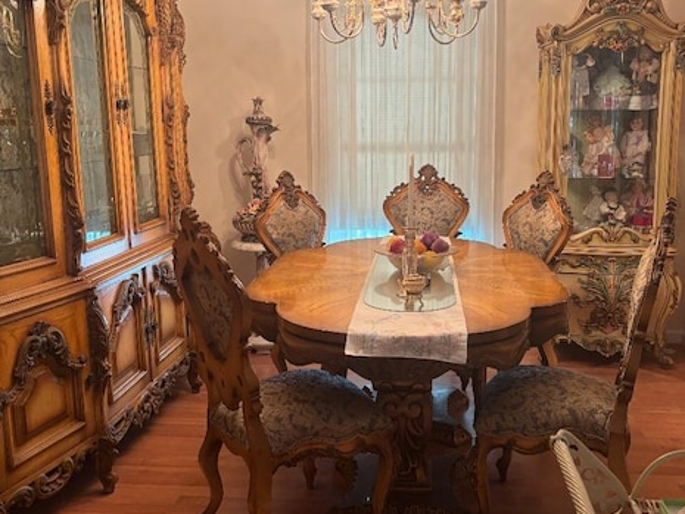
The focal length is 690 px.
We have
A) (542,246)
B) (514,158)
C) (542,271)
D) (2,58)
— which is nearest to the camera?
(2,58)

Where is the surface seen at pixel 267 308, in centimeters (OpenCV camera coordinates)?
(-25, 18, 236)

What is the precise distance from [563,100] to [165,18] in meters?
2.21

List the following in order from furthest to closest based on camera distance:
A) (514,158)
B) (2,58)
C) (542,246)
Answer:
(514,158) > (542,246) > (2,58)

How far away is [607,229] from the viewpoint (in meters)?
3.96

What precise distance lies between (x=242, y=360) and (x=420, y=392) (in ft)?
2.05

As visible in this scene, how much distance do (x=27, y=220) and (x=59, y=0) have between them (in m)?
0.78

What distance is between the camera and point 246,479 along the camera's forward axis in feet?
9.18

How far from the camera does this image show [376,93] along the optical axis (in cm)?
432

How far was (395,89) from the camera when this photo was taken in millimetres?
4294

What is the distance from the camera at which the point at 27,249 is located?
2.43 metres

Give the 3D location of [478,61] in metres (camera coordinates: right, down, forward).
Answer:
(0.84, -1.21, 4.19)

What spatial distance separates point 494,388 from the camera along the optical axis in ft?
7.81

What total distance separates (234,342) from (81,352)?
91 cm

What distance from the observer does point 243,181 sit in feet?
14.8

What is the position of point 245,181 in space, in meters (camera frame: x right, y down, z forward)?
(-0.63, -0.49, 4.51)

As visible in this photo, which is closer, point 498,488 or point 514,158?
point 498,488

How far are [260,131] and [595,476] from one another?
318 centimetres

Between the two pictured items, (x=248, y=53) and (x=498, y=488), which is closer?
(x=498, y=488)

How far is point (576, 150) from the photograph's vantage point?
4.01 m

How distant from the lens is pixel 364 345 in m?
2.01

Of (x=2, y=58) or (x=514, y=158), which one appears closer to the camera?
(x=2, y=58)

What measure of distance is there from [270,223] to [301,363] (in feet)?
4.82
